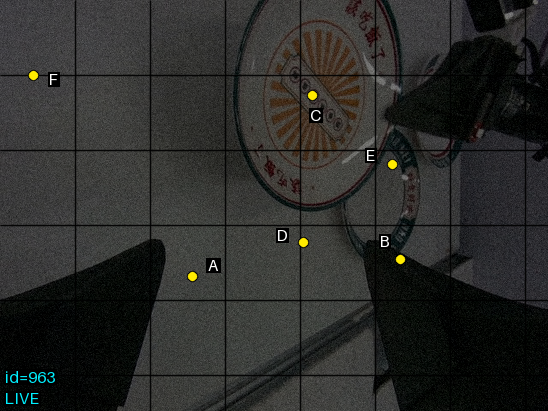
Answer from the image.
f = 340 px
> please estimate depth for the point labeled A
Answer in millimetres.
318 mm
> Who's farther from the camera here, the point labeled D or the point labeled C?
the point labeled D
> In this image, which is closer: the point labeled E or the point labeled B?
the point labeled B
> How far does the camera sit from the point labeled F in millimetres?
227 mm
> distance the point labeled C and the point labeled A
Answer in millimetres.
197 mm
